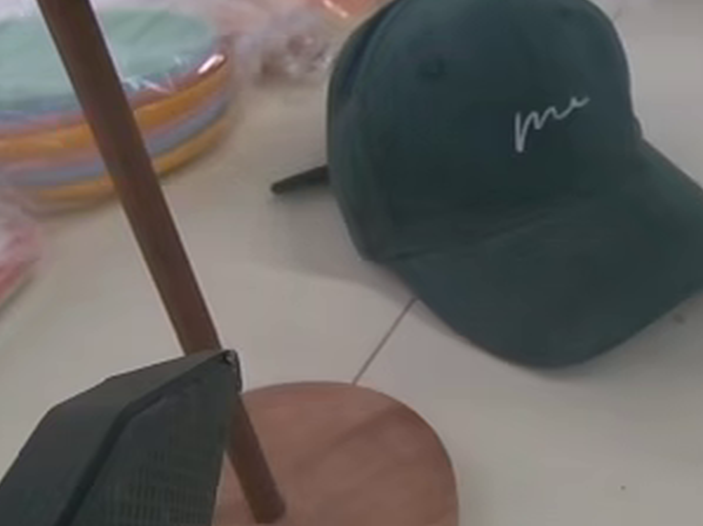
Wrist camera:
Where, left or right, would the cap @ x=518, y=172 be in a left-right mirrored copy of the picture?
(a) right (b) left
(b) left
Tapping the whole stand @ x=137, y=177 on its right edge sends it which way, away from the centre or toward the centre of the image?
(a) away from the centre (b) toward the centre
(a) away from the centre
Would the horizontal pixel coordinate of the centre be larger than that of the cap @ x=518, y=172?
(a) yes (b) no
(b) no
